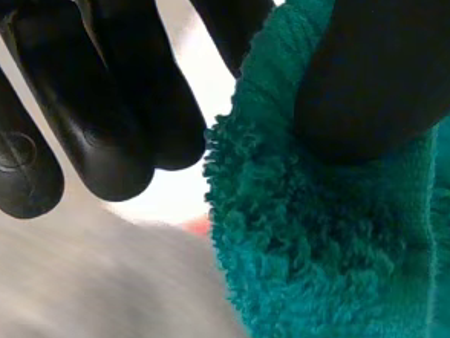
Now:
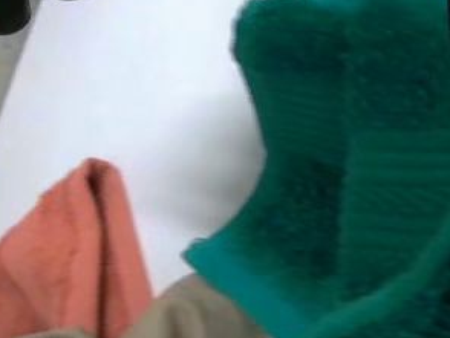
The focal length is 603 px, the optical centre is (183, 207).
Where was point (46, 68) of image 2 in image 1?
[190, 50]
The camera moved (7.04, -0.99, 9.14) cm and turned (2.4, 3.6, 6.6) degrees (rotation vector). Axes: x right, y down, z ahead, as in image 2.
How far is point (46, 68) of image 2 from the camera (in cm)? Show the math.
Same point in image 1: (190, 50)
Lens distortion: small
Corrected for the turn = (190, 50) rotated by (-2.4, -3.6, -6.6) degrees = (136, 79)
Disparity in x = 136 - 46 = 90 px
Pixels from centre = 136 - 183 = -47 px
Depth = (focal length · move right - pixels from centre · move ahead) / disparity = (603 · 7.04 - (-47) · 9.14) / 90 = (4245.12 - (-429.58)) / 90 = 4674.7 / 90 = 51.9 cm
